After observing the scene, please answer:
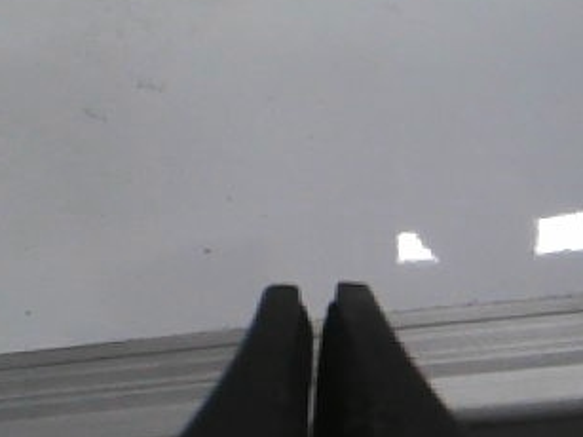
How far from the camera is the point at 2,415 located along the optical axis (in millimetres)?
177

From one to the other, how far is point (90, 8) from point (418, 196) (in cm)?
7.3

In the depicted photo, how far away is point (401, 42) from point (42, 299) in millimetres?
83

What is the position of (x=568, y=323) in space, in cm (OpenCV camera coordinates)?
(4.9, 1.8, 17.1)

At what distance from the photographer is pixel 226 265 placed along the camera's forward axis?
0.178 m

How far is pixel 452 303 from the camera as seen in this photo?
0.570ft

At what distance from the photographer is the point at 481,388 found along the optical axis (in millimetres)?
170

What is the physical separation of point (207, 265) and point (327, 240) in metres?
0.023

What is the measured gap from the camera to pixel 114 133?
0.178 meters

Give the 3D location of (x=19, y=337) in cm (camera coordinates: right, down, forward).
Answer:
(-5.0, 2.1, 18.0)

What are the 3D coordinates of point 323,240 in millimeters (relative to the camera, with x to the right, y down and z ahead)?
(6, 4, 177)

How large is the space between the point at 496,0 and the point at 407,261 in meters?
0.052

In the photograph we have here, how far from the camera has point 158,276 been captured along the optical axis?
0.585 ft

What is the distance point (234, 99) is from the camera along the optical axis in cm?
17.7

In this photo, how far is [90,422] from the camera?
17.5 cm

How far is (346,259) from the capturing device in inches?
6.95

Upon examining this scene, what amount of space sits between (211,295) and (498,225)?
0.055m

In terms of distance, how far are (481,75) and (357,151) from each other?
0.090ft
